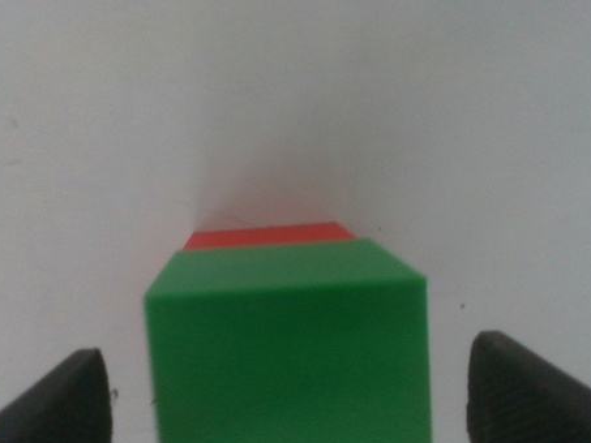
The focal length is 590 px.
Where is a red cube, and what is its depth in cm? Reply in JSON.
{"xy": [266, 235], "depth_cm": 18.5}
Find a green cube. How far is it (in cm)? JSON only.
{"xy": [290, 352], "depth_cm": 11.9}
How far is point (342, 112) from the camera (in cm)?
18.8
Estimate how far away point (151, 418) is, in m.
0.197
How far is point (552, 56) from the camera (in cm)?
19.1
